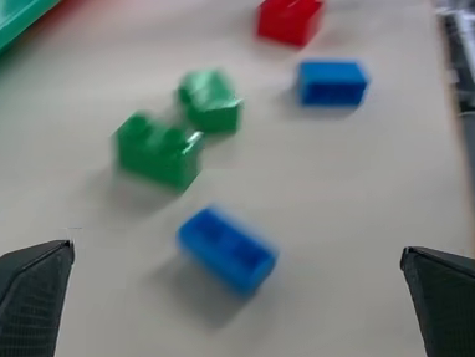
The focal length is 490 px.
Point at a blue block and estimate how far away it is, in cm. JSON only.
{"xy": [228, 249], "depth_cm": 17.2}
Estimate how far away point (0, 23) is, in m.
0.23
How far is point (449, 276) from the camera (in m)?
0.08
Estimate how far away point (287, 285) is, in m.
0.17
